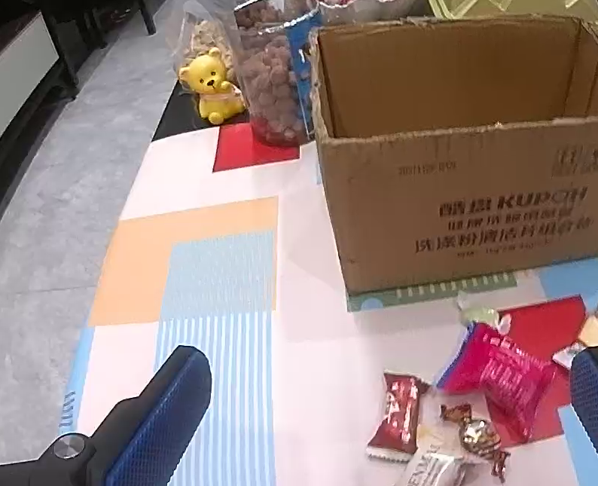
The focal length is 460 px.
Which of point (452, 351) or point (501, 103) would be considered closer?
point (452, 351)

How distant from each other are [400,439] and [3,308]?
1.115m

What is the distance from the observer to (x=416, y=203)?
273mm

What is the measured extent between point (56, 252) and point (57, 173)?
0.355m

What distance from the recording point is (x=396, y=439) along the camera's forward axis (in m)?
0.264

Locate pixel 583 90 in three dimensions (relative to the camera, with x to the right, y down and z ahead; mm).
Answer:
(243, -134, 332)

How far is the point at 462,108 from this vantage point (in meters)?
0.379

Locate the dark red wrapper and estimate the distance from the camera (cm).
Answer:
(395, 415), 27.1 cm

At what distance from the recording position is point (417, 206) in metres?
0.274

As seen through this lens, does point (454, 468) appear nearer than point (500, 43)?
Yes

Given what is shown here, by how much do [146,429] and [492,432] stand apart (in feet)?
0.776

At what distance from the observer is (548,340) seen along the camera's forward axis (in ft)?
0.968

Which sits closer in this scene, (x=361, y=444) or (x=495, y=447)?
(x=495, y=447)

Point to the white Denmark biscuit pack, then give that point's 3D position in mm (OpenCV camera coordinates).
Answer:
(422,483), at (64, 138, 232)

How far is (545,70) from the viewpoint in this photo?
13.49 inches

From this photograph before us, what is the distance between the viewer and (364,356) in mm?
323

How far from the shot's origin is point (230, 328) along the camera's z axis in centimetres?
36.2

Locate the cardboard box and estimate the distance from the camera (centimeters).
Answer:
[495, 192], 26.4 centimeters

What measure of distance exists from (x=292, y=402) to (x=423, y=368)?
95 mm

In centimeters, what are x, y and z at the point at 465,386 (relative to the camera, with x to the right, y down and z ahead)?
(10.2, 9.2, 26.9)

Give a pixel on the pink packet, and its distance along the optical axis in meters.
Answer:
(502, 371), 0.259 meters
